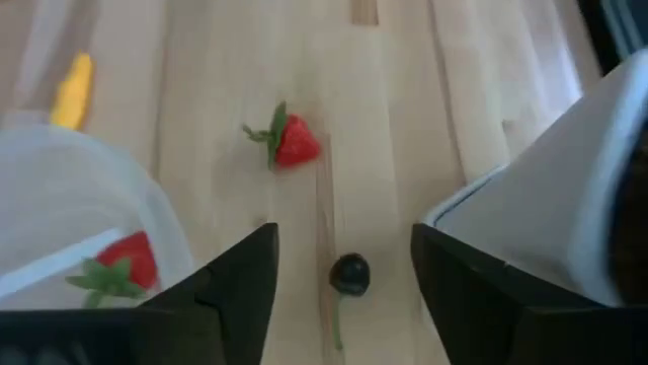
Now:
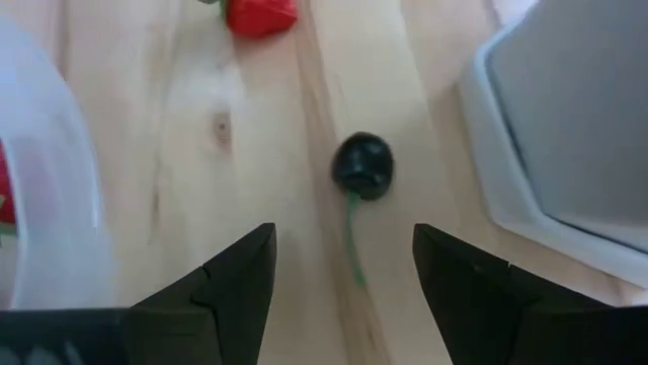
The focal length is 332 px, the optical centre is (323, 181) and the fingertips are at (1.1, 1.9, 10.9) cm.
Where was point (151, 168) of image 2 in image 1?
[213, 246]
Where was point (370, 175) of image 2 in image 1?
[354, 284]
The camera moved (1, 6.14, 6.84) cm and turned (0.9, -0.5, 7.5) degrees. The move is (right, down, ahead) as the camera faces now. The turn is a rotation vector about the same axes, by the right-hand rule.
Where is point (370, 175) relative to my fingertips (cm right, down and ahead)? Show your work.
Match in image 1: (354, 284)
Lens distortion: small
Corrected for the turn = (354, 284) rotated by (-0.9, 0.5, -7.5) degrees = (371, 285)
Disparity in y = 285 - 175 = 110 px
Pixels from centre = 285 - 181 = 104 px
Depth = (focal length × move down - pixels from centre × move ahead) / disparity = (332 × 6.14 - 104 × 6.84) / 110 = (2038.48 - 711.36) / 110 = 1327.12 / 110 = 12.1 cm
Right of the camera = (x - centre x) × depth / focal length = (370 - 323) × 12.1 / 332 = 1.7 cm
Down from the camera = (y - centre y) × depth / focal length = (175 - 181) × 12.1 / 332 = -0.2 cm
Offset = (right, down, depth) - fingertips = (1.7, -0.2, 12.1) - (1.1, 1.9, 10.9) = (0.6, -2.1, 1.2) cm
Between the fingers? no
